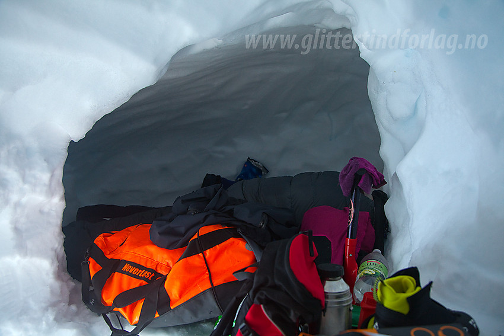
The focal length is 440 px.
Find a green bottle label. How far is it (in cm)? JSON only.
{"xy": [372, 269], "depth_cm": 103.2}
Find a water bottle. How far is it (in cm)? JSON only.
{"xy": [369, 274], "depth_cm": 100.6}
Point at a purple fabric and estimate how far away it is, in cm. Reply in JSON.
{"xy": [338, 229], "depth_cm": 123.2}
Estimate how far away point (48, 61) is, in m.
0.98
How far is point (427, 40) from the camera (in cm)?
94.2
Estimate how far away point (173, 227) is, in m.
1.17
